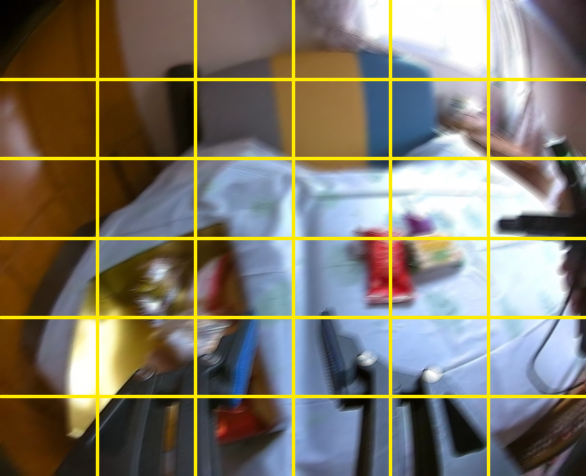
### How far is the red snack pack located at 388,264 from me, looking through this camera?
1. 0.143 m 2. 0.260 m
2.

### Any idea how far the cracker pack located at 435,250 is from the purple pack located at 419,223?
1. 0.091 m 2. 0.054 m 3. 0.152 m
2.

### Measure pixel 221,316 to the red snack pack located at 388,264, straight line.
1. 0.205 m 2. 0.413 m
1.

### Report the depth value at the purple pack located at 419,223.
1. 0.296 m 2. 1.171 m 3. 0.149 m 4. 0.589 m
1.

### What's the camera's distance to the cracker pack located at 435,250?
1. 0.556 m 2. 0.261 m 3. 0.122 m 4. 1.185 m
2.

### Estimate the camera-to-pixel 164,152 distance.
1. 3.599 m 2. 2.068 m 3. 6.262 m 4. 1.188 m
4.

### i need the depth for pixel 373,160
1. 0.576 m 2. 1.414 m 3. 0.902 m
3.

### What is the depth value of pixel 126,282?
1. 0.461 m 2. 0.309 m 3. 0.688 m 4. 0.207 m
2.

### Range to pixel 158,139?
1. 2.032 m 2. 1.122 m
2.

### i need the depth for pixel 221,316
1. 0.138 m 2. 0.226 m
2.

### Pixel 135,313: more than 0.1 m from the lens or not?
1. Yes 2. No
1.

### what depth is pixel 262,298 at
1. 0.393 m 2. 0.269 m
2.

